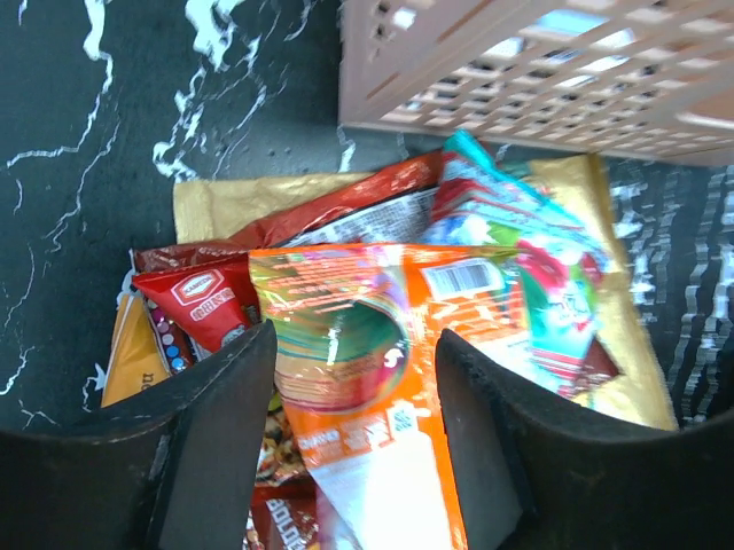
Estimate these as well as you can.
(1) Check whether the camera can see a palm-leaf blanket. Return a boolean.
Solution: false
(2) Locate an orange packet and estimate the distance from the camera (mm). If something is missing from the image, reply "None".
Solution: [344, 285], 186 mm
